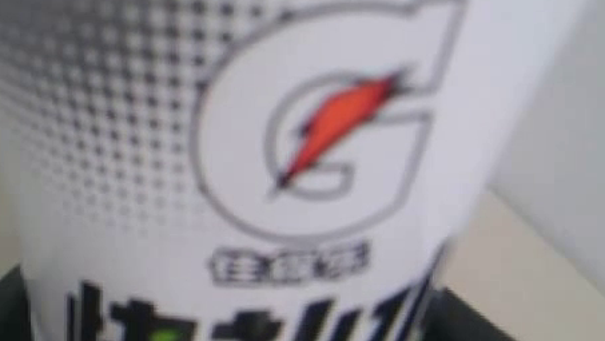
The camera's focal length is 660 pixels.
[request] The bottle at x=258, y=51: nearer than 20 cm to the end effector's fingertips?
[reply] Yes.
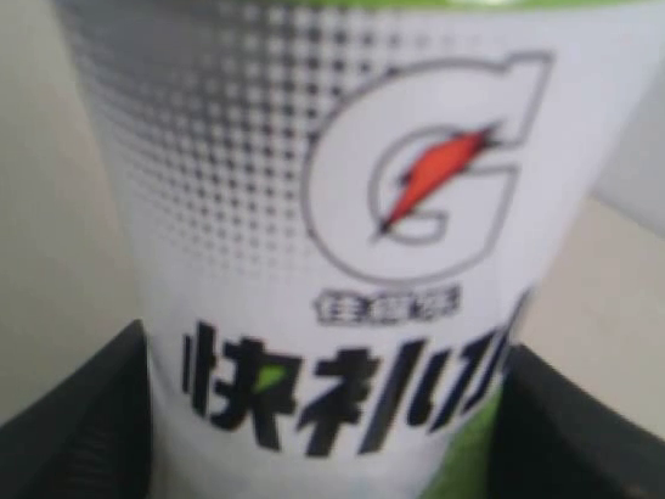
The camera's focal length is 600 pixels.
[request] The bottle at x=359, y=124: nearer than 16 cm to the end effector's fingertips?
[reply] Yes.
